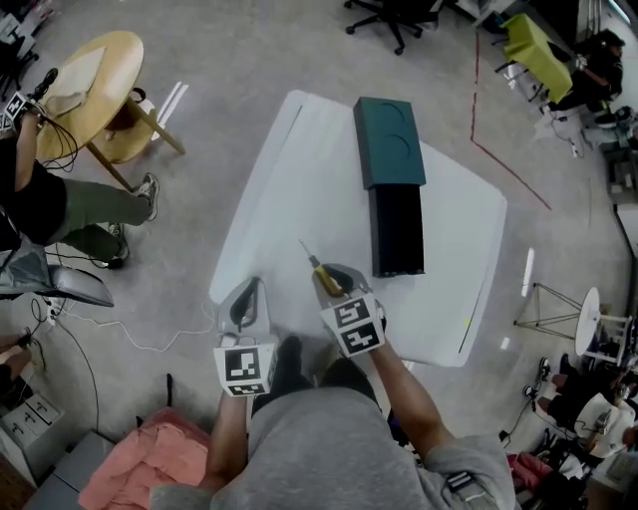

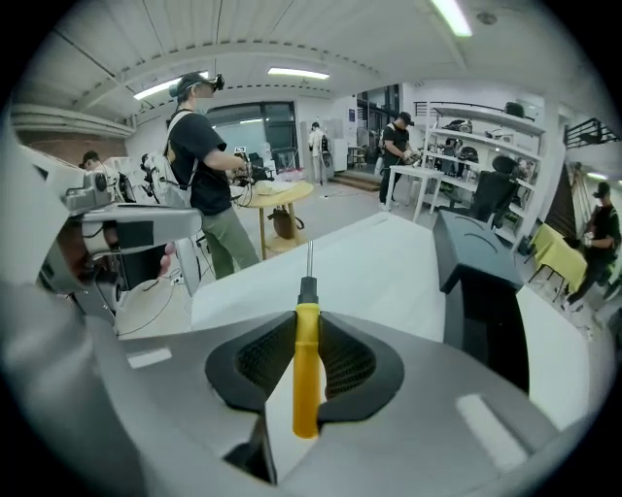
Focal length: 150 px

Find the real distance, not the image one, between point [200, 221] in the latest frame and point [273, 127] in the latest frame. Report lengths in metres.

5.04

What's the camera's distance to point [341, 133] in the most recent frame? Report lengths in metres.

4.15

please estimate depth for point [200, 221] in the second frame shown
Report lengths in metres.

0.12

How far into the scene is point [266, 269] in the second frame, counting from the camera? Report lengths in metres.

0.30

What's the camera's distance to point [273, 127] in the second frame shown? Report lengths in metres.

3.68

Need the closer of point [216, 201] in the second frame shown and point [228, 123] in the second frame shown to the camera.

point [216, 201] in the second frame shown

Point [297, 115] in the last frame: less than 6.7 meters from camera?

Yes

